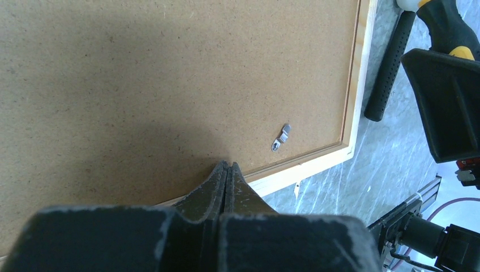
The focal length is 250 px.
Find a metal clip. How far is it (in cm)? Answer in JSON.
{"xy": [281, 140], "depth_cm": 18.2}
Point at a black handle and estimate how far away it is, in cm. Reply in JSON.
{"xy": [399, 39], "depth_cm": 27.2}
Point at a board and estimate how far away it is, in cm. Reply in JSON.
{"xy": [155, 88], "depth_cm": 11.8}
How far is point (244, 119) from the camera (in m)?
0.157
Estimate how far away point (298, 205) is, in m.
0.241
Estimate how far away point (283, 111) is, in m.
0.179
